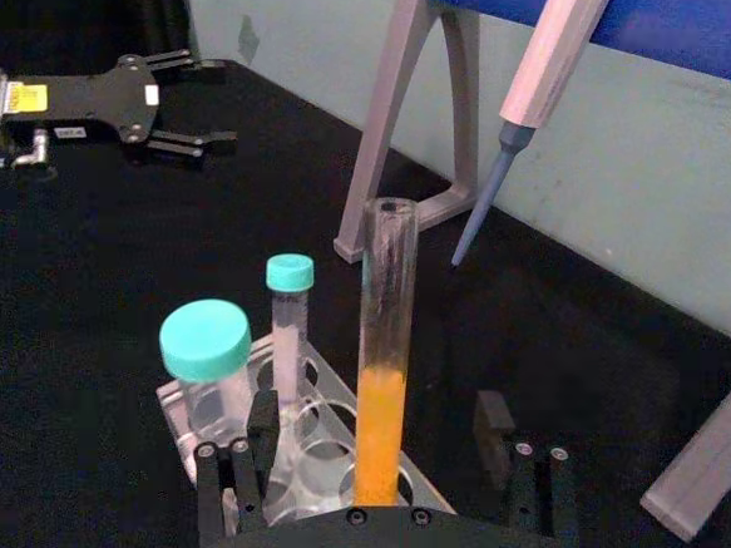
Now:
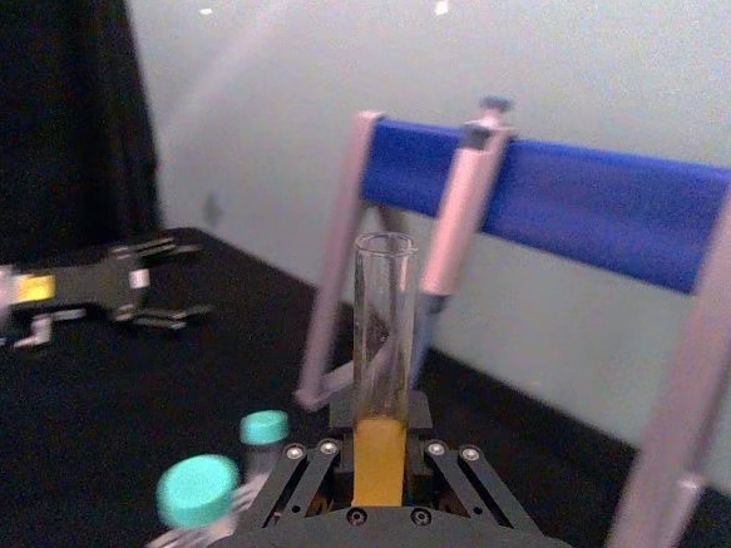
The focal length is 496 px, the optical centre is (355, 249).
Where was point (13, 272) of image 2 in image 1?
[2, 77]
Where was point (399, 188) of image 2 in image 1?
out of view
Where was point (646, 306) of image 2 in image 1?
out of view
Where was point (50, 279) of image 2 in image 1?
[47, 88]
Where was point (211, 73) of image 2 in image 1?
out of view
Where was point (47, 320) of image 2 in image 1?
[44, 136]
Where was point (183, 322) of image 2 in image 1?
[203, 150]
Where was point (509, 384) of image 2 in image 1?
[577, 251]
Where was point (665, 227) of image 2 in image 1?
out of view
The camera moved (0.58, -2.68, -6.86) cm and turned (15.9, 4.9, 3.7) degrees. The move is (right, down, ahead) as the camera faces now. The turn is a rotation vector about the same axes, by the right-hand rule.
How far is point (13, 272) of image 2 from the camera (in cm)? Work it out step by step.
Same point in image 1: (2, 77)
Lens distortion: small
With the camera's turn undone = (2, 77) rotated by (-15.9, -4.9, -3.7) degrees = (-52, 239)
Shift in x = -52 - 13 = -65 px
Pixels from centre = -52 - 355 = -407 px
Depth = (focal length * move right - pixels from centre * move ahead) / shift = (496 * 0.58 - (-407) * (-6.86)) / (-65) = (287.68 - 2792.02) / (-65) = -2504.34 / (-65) = 38.5 cm
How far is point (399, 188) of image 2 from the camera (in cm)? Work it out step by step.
Same point in image 1: out of view, so can't triangulate
Estimated depth ≈ 39.8 cm
